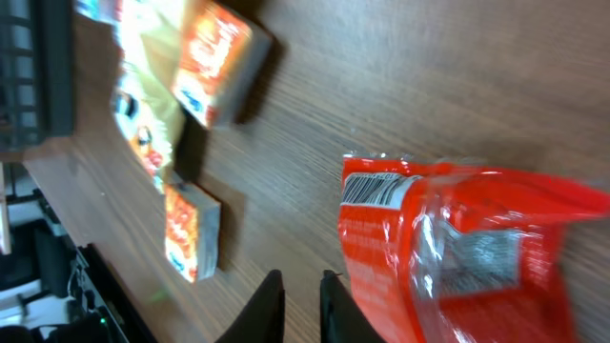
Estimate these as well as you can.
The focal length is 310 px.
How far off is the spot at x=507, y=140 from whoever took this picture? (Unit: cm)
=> 13.2 cm
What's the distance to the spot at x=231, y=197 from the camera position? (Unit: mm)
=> 254 mm
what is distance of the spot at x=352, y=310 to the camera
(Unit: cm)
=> 6.7 cm
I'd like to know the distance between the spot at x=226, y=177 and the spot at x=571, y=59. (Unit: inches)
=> 8.6 in
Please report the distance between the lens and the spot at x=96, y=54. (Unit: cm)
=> 37.6 cm
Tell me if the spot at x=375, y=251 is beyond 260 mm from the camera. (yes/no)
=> no
